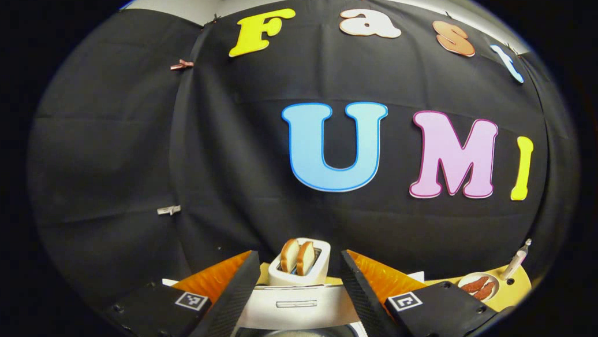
Distance of pixel 168,150 relative to pixel 427,182?
A: 1640 mm
B: 2787 mm
C: 965 mm
Answer: C
Depth to pixel 168,150, please.
A: 261 mm
B: 407 mm
C: 988 mm
D: 634 mm
Answer: D
Is pixel 407,113 or pixel 255,126 the nearer one?
A: pixel 407,113
B: pixel 255,126
Answer: A
How far back from the lens is pixel 402,239?
A: 252 mm
B: 490 mm
Answer: B
How far does the camera sit from pixel 427,182?
A: 465 mm
B: 248 mm
Answer: A
Estimate how far from the lens pixel 419,135 is.
A: 470 mm
B: 1025 mm
C: 4875 mm
D: 2235 mm
Answer: A
Along the viewing direction, how far away is pixel 337,221?
A: 4353 mm
B: 2188 mm
C: 553 mm
D: 1100 mm
Answer: C
How far is pixel 255,126 away from pixel 337,221?
A: 1000 mm
B: 2195 mm
C: 455 mm
Answer: C
